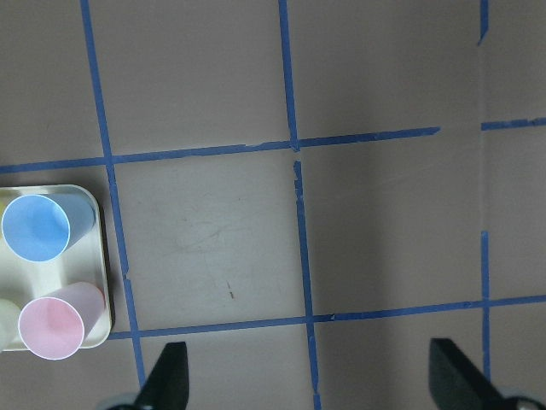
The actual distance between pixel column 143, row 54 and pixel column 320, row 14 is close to 22.2 cm.
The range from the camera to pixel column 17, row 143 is 50.6 cm.
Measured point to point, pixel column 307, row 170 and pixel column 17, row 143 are 37.4 cm apart.
